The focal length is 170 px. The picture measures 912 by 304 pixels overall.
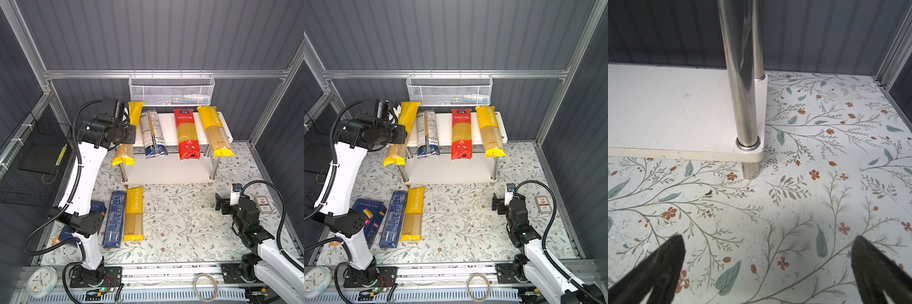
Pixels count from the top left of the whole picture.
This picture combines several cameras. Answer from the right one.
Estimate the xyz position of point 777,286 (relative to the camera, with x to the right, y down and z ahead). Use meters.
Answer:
(0.019, 0.131, 0.179)

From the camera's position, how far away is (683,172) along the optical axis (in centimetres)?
26.8

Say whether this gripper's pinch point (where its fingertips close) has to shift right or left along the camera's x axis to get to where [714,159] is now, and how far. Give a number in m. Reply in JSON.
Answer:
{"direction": "left", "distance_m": 0.062}

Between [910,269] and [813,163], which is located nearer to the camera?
[910,269]

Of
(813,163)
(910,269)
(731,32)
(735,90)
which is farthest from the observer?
(813,163)

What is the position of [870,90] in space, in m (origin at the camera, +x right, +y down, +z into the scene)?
(0.283, -0.146, 0.416)

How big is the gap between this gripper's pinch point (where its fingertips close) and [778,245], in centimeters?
12.2

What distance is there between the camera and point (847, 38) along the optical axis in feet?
1.39

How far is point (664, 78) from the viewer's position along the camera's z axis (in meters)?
0.31

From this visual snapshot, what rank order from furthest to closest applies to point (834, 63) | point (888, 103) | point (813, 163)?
point (834, 63) > point (888, 103) > point (813, 163)

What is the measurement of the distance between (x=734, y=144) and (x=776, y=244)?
12.4 centimetres

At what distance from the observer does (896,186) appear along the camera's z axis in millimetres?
250

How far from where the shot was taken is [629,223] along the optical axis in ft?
0.73

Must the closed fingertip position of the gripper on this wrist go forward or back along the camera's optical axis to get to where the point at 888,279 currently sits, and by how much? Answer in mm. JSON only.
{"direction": "back", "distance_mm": 30}

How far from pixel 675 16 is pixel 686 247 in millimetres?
497

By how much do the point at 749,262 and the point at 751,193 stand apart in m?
0.08

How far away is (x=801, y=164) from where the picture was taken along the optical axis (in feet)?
0.91

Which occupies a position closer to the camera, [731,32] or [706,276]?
[731,32]

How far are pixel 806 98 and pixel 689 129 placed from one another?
0.28 metres

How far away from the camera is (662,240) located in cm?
21.0

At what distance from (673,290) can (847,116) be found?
1.241 feet

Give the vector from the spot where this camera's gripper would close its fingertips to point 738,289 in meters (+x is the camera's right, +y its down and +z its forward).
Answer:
(-0.027, 0.083, 0.083)

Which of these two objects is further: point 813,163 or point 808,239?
point 813,163

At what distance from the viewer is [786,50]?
459 mm

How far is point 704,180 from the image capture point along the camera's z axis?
0.26m

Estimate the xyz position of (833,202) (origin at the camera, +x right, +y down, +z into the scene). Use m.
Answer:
(0.105, 0.066, 0.236)

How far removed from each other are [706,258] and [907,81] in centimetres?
55.1
